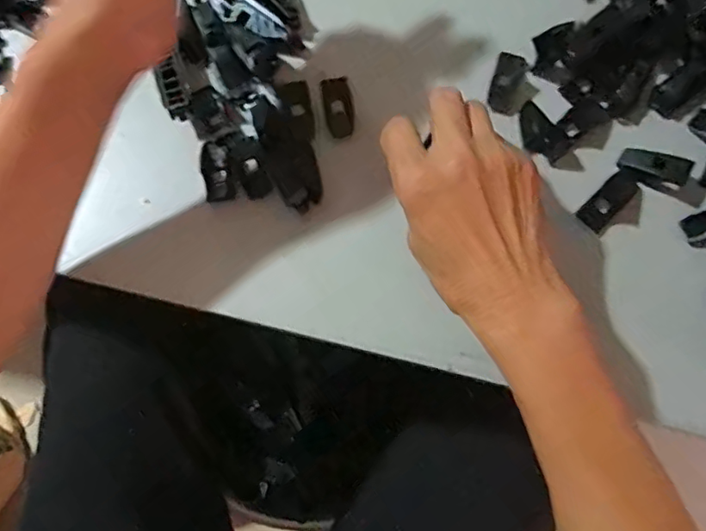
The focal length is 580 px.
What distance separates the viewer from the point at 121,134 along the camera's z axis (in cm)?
53.6

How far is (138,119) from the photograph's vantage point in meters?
0.536

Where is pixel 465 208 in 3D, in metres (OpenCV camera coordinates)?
(0.055, -0.028, 0.282)

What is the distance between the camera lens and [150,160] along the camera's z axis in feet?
1.806

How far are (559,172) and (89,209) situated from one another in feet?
1.390

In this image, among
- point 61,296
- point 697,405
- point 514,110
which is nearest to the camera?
point 697,405

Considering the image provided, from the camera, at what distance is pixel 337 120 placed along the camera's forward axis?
0.375 meters

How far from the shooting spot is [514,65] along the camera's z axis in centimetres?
38.0

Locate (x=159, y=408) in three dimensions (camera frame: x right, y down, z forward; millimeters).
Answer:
(-171, 126, 510)

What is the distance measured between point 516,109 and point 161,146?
1.113 feet

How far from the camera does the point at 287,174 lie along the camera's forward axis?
1.195ft

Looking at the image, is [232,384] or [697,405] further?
[232,384]

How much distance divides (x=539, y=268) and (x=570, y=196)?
99 mm

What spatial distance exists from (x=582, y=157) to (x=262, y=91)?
20.9 centimetres

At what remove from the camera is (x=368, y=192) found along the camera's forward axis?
0.361 metres

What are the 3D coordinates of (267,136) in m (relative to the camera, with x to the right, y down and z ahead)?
(-0.055, -0.083, 0.372)

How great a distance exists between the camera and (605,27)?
37.1 cm

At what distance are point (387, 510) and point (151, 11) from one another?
1.341 feet

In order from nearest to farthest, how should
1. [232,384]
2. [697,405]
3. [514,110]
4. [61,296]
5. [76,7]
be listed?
[76,7] < [697,405] < [514,110] < [61,296] < [232,384]

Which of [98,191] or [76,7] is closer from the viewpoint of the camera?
[76,7]

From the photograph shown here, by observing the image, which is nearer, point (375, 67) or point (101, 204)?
point (375, 67)

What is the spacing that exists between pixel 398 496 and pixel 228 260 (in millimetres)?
265

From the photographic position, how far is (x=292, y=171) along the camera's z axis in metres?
0.365
